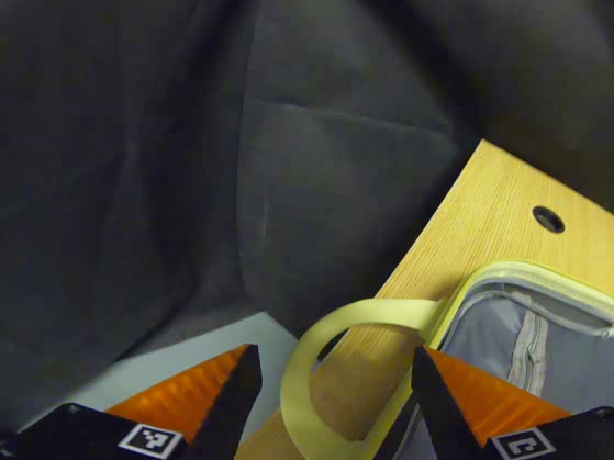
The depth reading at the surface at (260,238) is 30.0 in.
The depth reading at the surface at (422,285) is 10.8 in.
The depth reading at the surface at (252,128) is 23.1 in.
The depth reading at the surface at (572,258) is 12.7 in.
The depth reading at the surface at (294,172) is 24.5 in.
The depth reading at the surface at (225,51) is 18.0 in.
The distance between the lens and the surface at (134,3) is 11.7 in.
